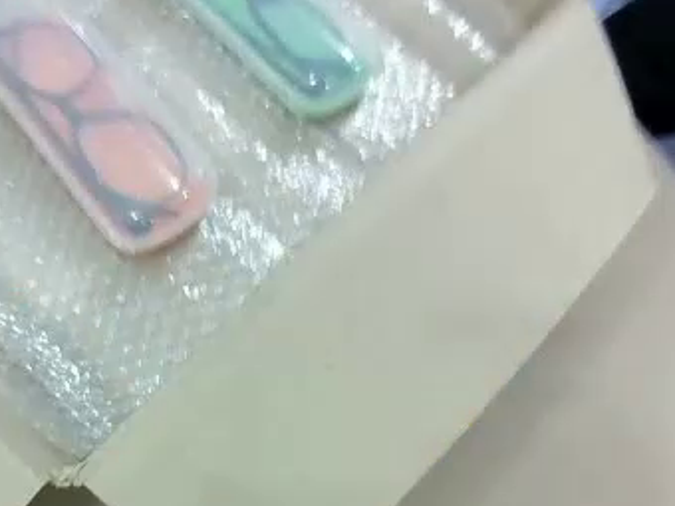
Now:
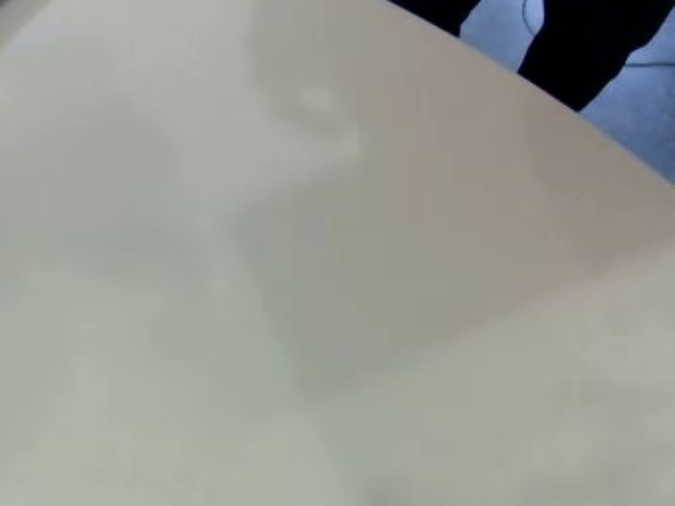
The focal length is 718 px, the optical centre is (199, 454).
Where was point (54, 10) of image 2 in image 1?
out of view
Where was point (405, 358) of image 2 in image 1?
[481, 444]
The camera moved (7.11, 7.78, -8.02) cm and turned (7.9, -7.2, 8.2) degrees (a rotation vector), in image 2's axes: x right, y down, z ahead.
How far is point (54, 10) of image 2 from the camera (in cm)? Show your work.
Same point in image 1: out of view, so can't triangulate
Depth by eye ~ 47.8 cm
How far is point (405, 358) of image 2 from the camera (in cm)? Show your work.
Same point in image 1: (481, 444)
Lens distortion: too large to triangulate
Depth by eye ~ 42.5 cm
